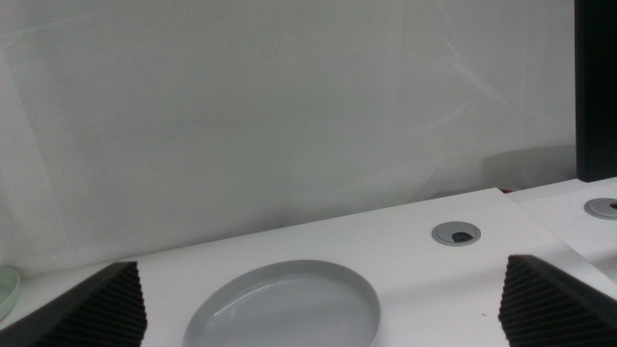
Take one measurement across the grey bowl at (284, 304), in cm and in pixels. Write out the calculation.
Physical size ≈ 18.1 cm
Opposite edges: (203, 303), (379, 303)
Size in pixels = 379 − 203 = 176 px
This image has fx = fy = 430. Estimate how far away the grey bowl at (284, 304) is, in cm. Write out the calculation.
Depth = focal length × physical size / size in pixels = 430 × 18.1 / 176 = 44.2 cm
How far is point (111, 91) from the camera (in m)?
0.541
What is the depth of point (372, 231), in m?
0.574
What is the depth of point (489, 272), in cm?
45.8
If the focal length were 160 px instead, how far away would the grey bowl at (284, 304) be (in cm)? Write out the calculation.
Depth = focal length × physical size / size in pixels = 160 × 18.1 / 176 = 16.5 cm
